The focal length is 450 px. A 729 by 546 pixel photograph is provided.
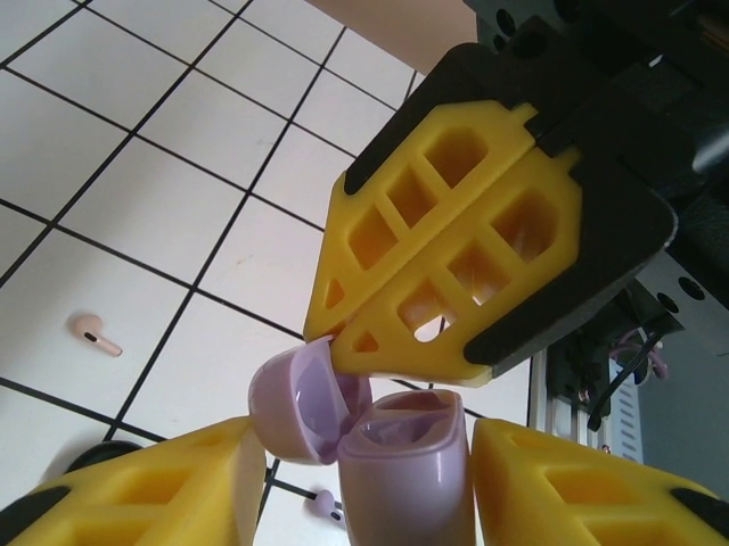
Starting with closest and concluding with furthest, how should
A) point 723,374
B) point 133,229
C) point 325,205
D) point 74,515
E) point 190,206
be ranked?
point 74,515, point 133,229, point 190,206, point 325,205, point 723,374

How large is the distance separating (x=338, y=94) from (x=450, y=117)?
42.8cm

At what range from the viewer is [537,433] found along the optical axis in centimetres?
8.0

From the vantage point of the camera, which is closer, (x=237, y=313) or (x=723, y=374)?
(x=237, y=313)

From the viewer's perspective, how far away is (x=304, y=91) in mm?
459

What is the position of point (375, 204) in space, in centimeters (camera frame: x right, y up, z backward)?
(0.3, 1.5, -9.3)

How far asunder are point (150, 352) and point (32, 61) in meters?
0.252

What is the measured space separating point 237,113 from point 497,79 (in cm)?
37.4

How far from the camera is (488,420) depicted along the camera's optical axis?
8.4cm

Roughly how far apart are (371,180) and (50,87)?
37.0cm

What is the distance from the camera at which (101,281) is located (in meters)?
0.297

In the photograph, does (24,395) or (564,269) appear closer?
(564,269)

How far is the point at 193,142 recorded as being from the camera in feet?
1.232

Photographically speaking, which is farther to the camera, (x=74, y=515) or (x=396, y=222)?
(x=396, y=222)

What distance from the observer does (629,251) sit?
0.220 feet

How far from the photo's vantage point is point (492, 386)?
0.394m

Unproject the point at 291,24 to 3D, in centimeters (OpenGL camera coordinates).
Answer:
(-7.9, 27.9, -49.7)

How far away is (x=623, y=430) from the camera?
0.437 meters

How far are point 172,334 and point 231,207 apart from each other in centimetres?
11.6

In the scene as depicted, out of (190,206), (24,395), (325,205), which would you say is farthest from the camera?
(325,205)

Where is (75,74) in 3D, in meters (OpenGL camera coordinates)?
(-0.229, 0.161, -0.357)

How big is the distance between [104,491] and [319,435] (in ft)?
0.110

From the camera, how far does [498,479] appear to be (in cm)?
7.5
